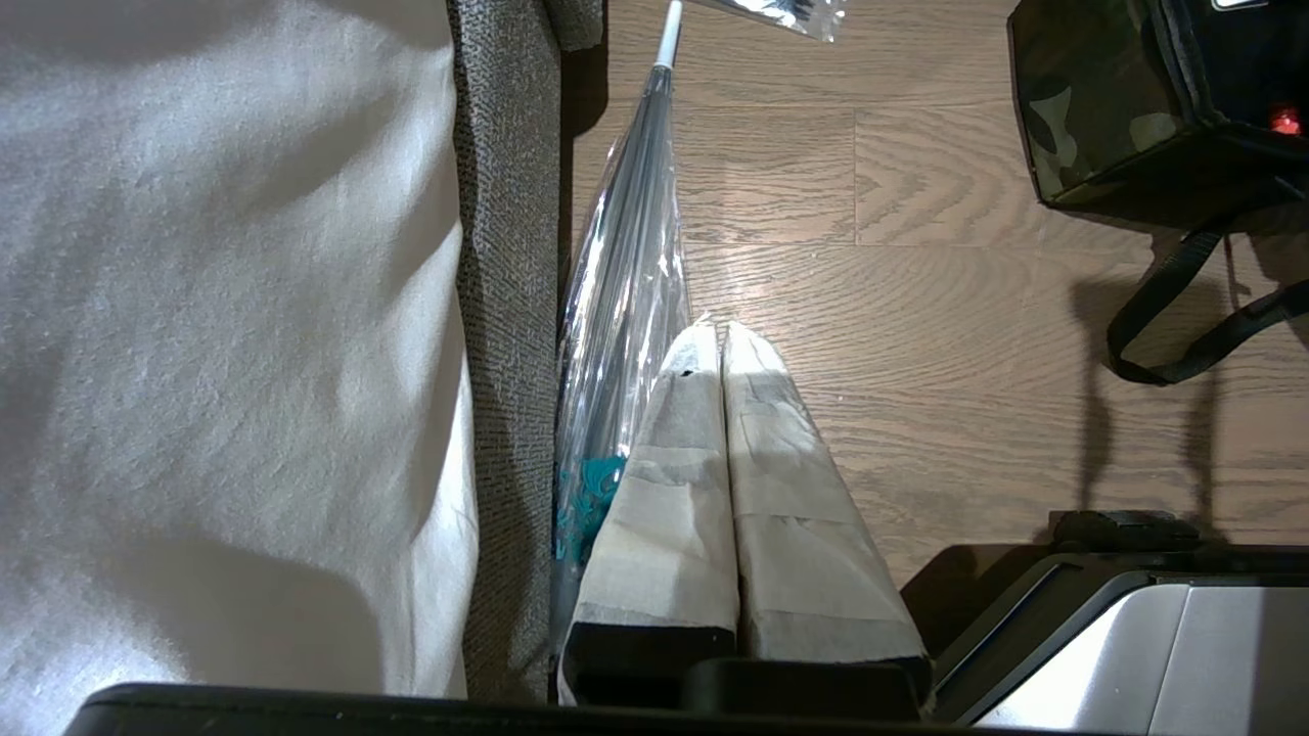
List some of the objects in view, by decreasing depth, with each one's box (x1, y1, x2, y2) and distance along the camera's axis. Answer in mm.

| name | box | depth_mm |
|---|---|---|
| clear plastic umbrella | [550, 0, 689, 654] | 571 |
| camouflage bag | [1009, 0, 1309, 385] | 462 |
| gray fabric sofa | [449, 0, 602, 701] | 342 |
| white cloth | [0, 0, 477, 736] | 152 |

